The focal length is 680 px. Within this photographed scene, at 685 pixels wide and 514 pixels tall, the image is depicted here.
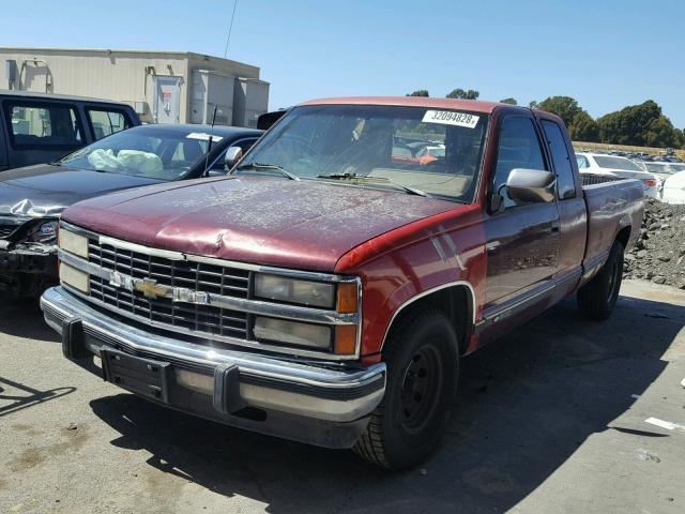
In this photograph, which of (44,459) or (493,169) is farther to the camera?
(493,169)

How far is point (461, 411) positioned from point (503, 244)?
1.17 meters

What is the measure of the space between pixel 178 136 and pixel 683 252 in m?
7.97

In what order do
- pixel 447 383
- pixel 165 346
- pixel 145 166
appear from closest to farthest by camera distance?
pixel 165 346 → pixel 447 383 → pixel 145 166

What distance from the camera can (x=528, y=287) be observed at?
462 centimetres

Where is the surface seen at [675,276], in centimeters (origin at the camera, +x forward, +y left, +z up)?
(990, -483, -29)

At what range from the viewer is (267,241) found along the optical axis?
9.86ft

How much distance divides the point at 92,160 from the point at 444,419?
4.70 meters

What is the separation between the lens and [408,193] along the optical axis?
3.99m

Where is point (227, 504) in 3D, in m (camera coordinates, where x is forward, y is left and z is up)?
(3.14, 0.53, -1.14)

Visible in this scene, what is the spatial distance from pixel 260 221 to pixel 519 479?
191 cm

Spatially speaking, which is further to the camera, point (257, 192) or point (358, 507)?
point (257, 192)

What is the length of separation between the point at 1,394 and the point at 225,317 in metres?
2.02

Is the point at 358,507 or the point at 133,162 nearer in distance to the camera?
the point at 358,507

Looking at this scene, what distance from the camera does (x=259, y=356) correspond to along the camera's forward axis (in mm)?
3006

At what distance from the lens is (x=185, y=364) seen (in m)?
3.04

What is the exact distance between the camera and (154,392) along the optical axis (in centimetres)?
315

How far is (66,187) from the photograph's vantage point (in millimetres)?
5730

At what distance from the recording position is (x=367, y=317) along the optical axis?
296cm

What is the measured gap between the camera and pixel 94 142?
7242 mm

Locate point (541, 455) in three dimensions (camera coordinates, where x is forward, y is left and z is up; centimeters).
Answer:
(390, -113, -113)

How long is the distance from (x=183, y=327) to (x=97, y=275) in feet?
2.22

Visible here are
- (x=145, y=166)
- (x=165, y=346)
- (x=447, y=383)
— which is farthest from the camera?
(x=145, y=166)
